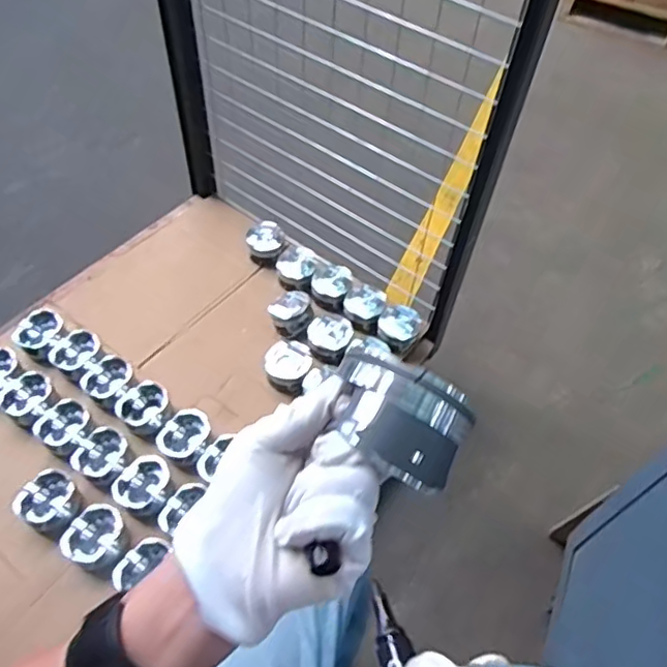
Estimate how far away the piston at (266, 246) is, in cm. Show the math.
Edge pixels: (266, 220), (266, 266)
True size ≈ 10.3 cm
Apparent size = 266 - 220 = 46 px
Focal length ≈ 600 px
Depth = focal length × true size / apparent size = 600 × 10.3 / 46 = 134.3 cm
